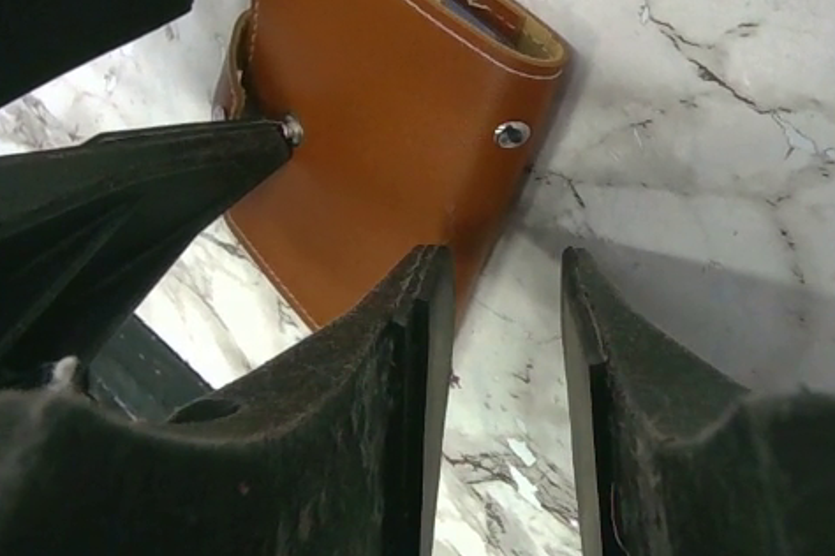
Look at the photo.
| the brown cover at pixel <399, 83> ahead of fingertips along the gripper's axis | 2.8 centimeters. |
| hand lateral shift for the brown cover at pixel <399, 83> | 2.1 centimeters to the left. |
